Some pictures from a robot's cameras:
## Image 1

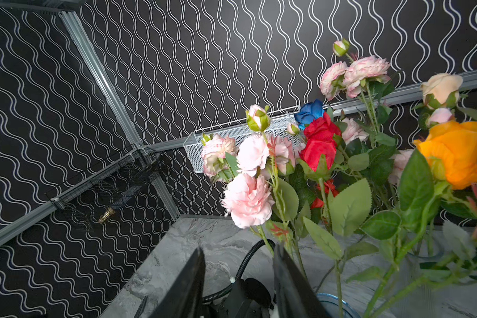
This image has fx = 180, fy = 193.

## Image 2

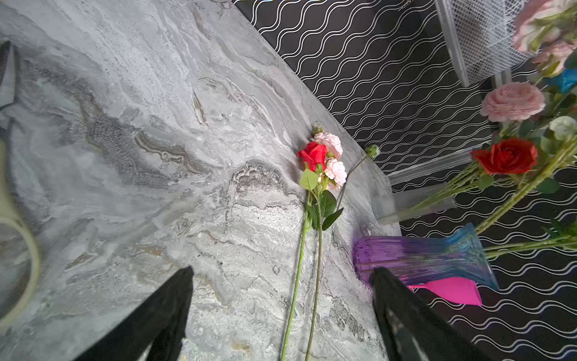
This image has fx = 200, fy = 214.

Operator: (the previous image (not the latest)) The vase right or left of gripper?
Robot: Right
